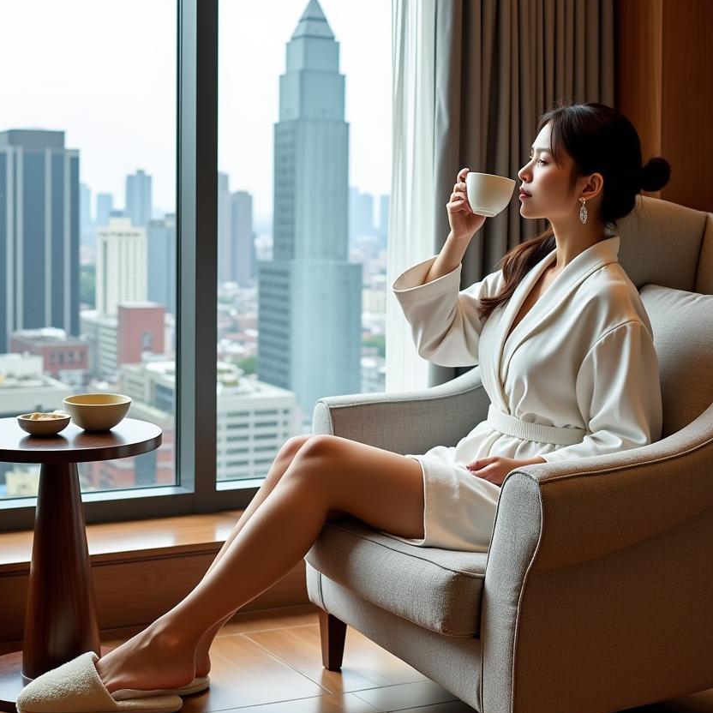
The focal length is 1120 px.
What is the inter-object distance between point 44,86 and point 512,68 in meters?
1.40

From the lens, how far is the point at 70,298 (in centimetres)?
330

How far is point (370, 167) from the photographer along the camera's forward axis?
3.69 m

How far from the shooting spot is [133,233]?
3.38m

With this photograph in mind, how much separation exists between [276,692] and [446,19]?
198cm

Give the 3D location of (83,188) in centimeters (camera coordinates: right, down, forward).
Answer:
(-80, -49, 329)

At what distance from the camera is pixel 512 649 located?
6.64 feet

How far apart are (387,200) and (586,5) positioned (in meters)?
0.87

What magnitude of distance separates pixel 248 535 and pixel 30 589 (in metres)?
0.61

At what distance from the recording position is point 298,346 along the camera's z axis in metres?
3.64

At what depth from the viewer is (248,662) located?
2.79 metres

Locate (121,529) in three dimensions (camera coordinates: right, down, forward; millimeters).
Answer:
(-680, 499, 3243)

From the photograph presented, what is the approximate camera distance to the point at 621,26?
11.8 feet

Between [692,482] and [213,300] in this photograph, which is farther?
[213,300]

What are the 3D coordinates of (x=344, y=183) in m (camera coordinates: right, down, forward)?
(-0.04, -0.56, 3.66)

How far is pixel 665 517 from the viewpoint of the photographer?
84.2 inches

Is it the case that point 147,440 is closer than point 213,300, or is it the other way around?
point 147,440

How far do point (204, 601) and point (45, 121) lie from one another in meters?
1.59

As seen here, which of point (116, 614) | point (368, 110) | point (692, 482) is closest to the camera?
point (692, 482)

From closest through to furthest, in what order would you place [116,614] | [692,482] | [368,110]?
[692,482], [116,614], [368,110]

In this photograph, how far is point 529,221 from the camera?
11.4 feet

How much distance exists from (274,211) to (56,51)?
0.81m
